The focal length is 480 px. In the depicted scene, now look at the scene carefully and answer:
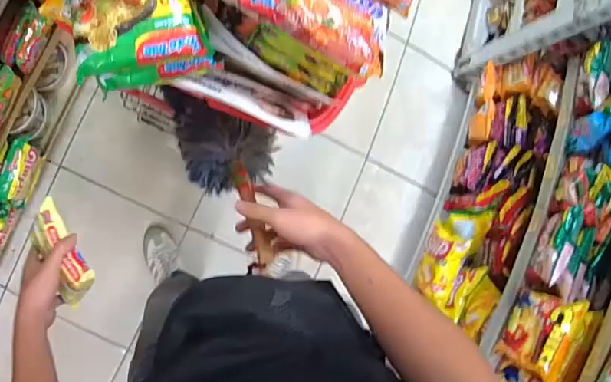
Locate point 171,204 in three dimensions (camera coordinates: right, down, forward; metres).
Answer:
(-0.356, 0.037, 1.226)

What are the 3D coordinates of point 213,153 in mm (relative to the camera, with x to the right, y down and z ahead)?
(-124, -50, 629)

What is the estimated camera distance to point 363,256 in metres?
0.477

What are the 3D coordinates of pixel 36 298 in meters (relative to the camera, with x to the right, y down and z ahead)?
(-0.297, 0.130, 0.468)

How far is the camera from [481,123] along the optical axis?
1210 mm

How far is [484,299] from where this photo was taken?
3.565 feet

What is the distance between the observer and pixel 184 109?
69.4 centimetres

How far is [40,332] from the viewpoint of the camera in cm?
45.2

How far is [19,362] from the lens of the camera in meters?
0.407

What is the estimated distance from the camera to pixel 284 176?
1342 mm

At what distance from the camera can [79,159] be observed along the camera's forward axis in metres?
1.167

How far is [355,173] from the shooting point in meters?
1.387
